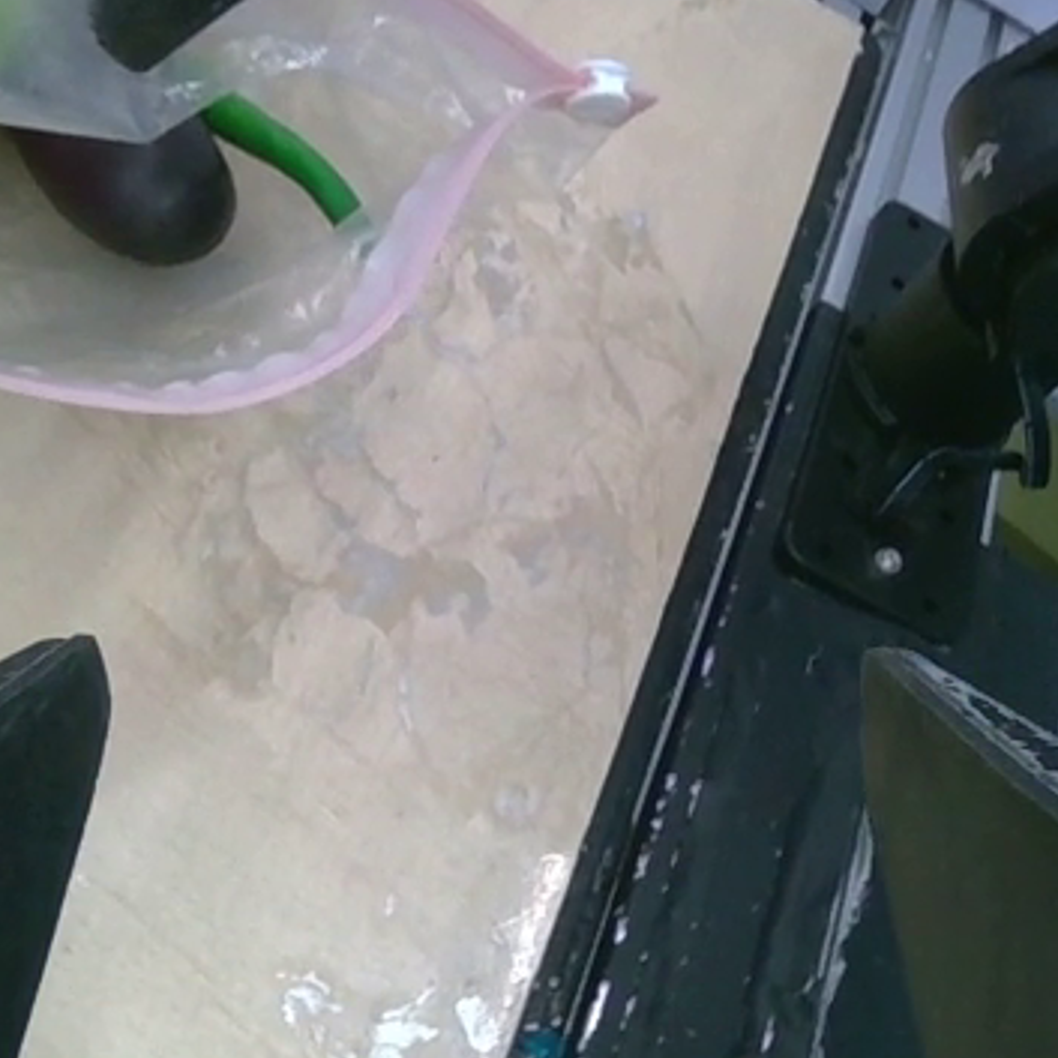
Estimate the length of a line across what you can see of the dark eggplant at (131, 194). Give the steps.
Physical span ≈ 5.1 cm
Edge pixels: (50, 200), (236, 188)
Span in pixels = √((236 - 50)² + (200 - 188)²) = 186 px
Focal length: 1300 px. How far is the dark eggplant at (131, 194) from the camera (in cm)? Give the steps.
Distance from the camera = focal length · physical span / span in pixels = 1300 · 5.1 / 186 = 35.6 cm
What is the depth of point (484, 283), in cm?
45.6
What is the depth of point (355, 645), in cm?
36.7
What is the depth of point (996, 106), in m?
0.40
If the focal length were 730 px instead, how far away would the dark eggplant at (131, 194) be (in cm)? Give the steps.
Distance from the camera = focal length · physical span / span in pixels = 730 · 5.1 / 186 = 20.0 cm
